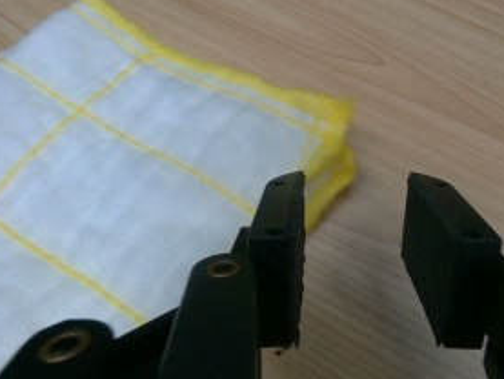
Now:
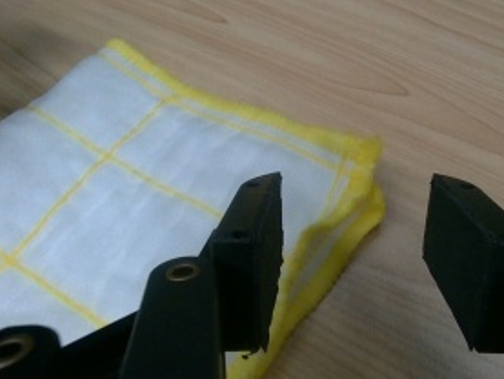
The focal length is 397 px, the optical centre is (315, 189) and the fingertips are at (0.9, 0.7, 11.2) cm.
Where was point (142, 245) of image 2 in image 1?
[115, 197]
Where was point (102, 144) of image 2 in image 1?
[74, 99]
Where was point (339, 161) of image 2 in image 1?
[312, 121]
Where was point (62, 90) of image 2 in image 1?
[32, 43]
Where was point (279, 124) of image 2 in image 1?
[255, 86]
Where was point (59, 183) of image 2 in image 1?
[28, 135]
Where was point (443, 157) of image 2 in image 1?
[413, 125]
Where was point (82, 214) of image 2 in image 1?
[53, 166]
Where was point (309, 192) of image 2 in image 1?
[282, 150]
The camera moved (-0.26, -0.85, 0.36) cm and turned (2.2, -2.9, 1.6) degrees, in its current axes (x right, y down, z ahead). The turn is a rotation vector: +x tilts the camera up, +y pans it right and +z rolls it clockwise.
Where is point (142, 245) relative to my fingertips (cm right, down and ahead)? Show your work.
In image 1: (115, 197)
Lens distortion: small
With the camera's turn undone = (115, 197) rotated by (-2.2, 2.9, -1.6) degrees = (140, 217)
Disparity in y = 217 - 245 = -28 px
Pixels from centre = 217 - 189 = 28 px
Depth = (focal length * move down - pixels from centre * move ahead) / disparity = (397 * (-0.85) - 28 * 0.36) / (-28) = (-337.45 - 10.08) / (-28) = -347.53 / (-28) = 12.4 cm
Right of the camera = (x - centre x) * depth / focal length = (142 - 315) * 12.4 / 397 = -5.4 cm
Down from the camera = (y - centre y) * depth / focal length = (245 - 189) * 12.4 / 397 = 1.7 cm
Offset = (right, down, depth) - fingertips = (-5.4, 1.7, 12.4) - (0.9, 0.7, 11.2) = (-6.3, 1.0, 1.2) cm
Between the fingers? no
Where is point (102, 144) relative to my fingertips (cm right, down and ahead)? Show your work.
In image 1: (74, 99)
Lens distortion: small
With the camera's turn undone = (74, 99) rotated by (-2.2, 2.9, -1.6) degrees = (100, 123)
Disparity in y = 123 - 144 = -21 px
Pixels from centre = 123 - 189 = -66 px
Depth = (focal length * move down - pixels from centre * move ahead) / disparity = (397 * (-0.85) - (-66) * 0.36) / (-21) = (-337.45 - (-23.76)) / (-21) = -313.69 / (-21) = 14.9 cm
Right of the camera = (x - centre x) * depth / focal length = (102 - 315) * 14.9 / 397 = -8.0 cm
Down from the camera = (y - centre y) * depth / focal length = (144 - 189) * 14.9 / 397 = -1.7 cm
Offset = (right, down, depth) - fingertips = (-8.0, -1.7, 14.9) - (0.9, 0.7, 11.2) = (-8.9, -2.4, 3.7) cm
Between the fingers? no
